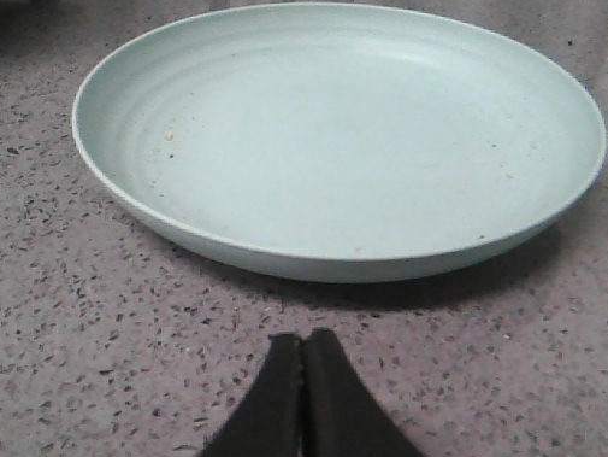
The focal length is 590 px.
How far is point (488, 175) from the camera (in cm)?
23.6
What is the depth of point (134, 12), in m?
0.376
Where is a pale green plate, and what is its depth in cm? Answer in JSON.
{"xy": [328, 142], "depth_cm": 25.2}
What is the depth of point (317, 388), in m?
0.088
